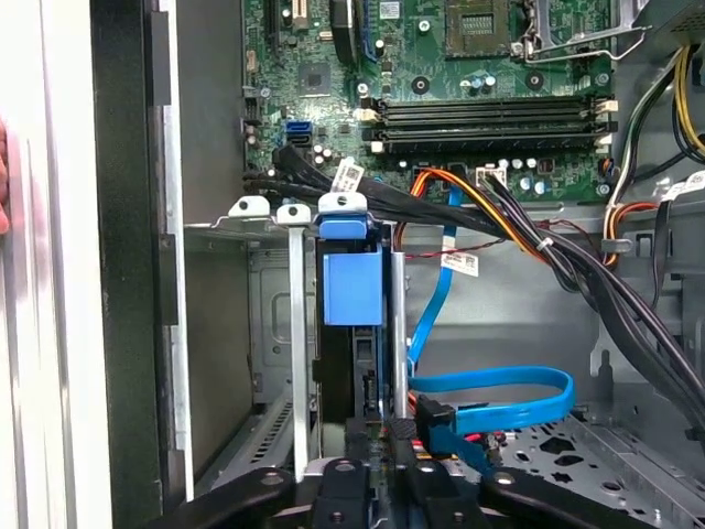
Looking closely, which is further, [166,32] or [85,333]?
[85,333]

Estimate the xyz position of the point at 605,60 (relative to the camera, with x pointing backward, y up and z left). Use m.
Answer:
(-0.282, 0.136, -0.166)

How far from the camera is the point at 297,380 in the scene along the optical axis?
6.48 inches

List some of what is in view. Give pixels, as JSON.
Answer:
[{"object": "blue data cable", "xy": [509, 416]}]

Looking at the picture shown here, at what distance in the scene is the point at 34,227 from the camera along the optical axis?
0.333m

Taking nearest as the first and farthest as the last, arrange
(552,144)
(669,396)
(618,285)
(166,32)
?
(166,32)
(669,396)
(618,285)
(552,144)

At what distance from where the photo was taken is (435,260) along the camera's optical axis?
12.34 inches

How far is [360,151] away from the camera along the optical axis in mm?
296

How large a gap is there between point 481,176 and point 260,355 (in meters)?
0.195

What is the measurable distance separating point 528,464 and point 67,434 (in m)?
0.333

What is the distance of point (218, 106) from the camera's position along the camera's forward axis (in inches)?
9.67

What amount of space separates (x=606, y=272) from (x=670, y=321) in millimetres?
112

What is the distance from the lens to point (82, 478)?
1.106ft

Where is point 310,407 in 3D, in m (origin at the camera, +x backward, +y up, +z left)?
(-0.166, -0.052, 0.015)

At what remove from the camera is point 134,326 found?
14.7 centimetres

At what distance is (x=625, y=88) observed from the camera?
29.4cm

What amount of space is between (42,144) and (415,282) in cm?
30.1

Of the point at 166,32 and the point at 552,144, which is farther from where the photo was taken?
the point at 552,144
